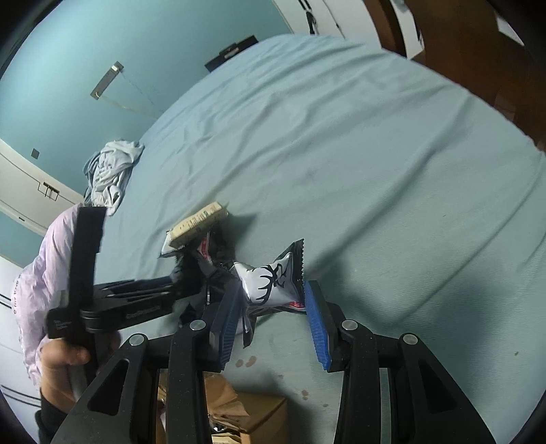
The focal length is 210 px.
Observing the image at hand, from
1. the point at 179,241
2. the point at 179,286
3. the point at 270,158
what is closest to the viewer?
the point at 179,286

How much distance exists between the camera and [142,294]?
6.11 inches

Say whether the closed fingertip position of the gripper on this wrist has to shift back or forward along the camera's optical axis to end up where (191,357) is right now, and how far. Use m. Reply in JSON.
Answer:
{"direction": "back", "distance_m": 0.072}

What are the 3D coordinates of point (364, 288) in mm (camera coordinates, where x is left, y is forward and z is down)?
(-75, 157, 46)

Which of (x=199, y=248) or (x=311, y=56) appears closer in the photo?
(x=199, y=248)

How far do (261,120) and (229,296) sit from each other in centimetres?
30.0

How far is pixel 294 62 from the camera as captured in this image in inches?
13.98

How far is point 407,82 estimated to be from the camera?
20.6cm

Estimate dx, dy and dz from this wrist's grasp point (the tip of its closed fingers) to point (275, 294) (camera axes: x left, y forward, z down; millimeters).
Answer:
(0, -17, -3)

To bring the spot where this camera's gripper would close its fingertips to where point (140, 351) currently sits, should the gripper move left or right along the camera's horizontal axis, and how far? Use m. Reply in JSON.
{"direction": "left", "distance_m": 0.049}

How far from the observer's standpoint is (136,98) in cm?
112.0

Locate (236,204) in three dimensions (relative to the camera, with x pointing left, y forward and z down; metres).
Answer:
(0.045, 0.261, -0.035)

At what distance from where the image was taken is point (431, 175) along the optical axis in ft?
0.52

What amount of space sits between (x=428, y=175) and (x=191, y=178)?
34.5cm

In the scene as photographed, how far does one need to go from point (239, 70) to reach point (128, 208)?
50.5 cm

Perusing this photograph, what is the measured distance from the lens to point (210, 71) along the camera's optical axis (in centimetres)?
114.6

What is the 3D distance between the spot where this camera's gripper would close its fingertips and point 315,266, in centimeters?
6.7

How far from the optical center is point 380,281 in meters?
0.15

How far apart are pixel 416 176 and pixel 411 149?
0.117 feet

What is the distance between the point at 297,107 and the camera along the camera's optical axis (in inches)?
11.10

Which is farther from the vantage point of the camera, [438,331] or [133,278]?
[133,278]

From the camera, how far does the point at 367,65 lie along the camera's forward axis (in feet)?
0.84

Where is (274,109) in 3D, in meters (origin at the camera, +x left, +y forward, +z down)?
(-0.002, 0.307, -0.204)

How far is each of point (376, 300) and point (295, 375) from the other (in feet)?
0.32

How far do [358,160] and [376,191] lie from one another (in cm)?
4.5

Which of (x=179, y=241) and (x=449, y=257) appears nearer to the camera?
(x=449, y=257)

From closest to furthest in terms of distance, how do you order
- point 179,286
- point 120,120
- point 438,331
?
1. point 438,331
2. point 179,286
3. point 120,120
